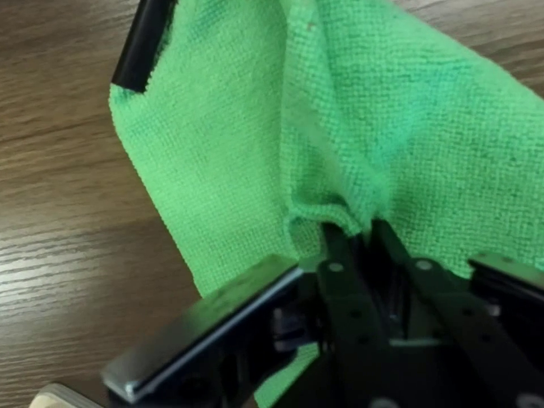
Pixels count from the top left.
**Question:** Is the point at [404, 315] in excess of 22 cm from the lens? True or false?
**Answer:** False.

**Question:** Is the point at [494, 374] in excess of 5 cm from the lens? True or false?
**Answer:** True.

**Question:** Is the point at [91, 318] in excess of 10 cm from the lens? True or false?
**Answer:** True.

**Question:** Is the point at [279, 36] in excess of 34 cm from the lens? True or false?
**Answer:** False.

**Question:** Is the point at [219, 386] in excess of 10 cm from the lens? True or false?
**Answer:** False.

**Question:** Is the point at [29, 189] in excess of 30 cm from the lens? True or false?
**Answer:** False.

